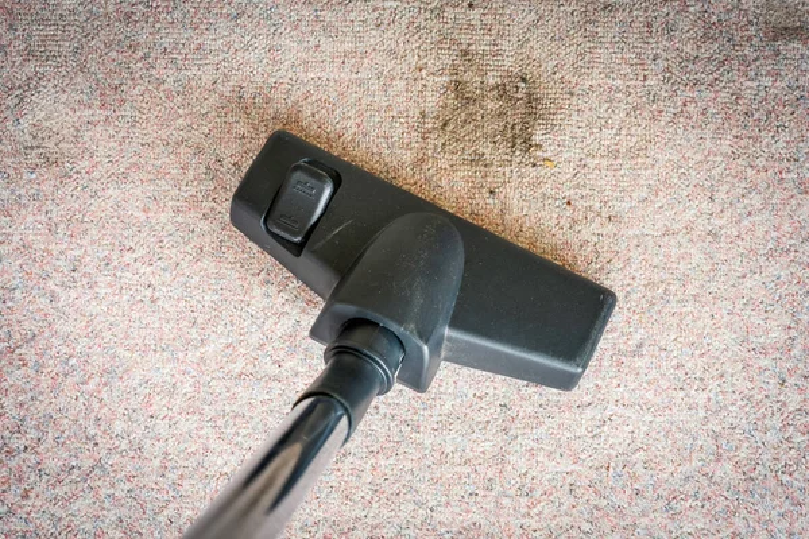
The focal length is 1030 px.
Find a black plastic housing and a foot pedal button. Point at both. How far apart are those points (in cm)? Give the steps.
Black plastic housing: at (490, 293), depth ≈ 69.3 cm
Foot pedal button: at (300, 202), depth ≈ 70.4 cm
Difference in the image plane ≈ 14.3 cm
Depth difference = 70.4 - 69.3 = 1.1 cm
Total distance = sqrt(difference in the image plane^2 + depth difference^2) = sqrt(14.3^2 + 1.1^2) = 14.3 cm
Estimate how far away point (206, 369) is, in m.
0.757
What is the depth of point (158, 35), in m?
0.789
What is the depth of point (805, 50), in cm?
79.1
